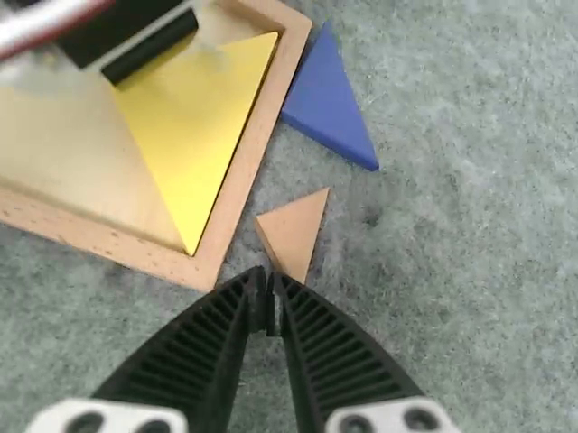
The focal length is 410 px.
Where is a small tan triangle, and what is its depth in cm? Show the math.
Position in the image: (287, 229)
Opposite edges: (255, 219), (316, 235)
Size in the image = √((316 − 255)² + (235 − 219)²) = 63 px
Actual size ≈ 2.5 cm
Distance from the camera = focal length × actual size ÷ size in the image = 410 × 2.5 ÷ 63 = 16.3 cm
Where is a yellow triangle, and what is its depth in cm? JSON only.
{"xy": [185, 105], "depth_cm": 15.0}
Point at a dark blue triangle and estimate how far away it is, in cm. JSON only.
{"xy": [320, 107], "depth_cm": 17.1}
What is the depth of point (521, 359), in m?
0.188
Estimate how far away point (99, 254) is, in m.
0.133
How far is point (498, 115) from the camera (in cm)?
21.3
